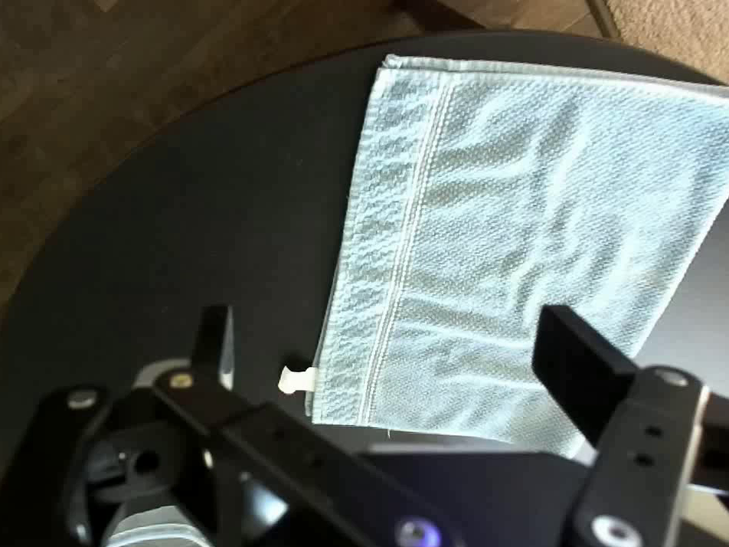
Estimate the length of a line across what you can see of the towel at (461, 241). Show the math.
True size ≈ 34.1 cm
Edge pixels: (345, 218), (677, 286)
Size in pixels = sqrt((677 - 345)^2 + (286 - 218)^2) = 339 px
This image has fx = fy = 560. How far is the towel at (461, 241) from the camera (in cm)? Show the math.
Depth = focal length * true size / size in pixels = 560 * 34.1 / 339 = 56.3 cm
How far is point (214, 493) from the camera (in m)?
0.100
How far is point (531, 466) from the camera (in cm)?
9.5
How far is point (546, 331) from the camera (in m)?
0.155
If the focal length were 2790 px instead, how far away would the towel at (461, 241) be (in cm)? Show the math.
Depth = focal length * true size / size in pixels = 2790 * 34.1 / 339 = 280.6 cm
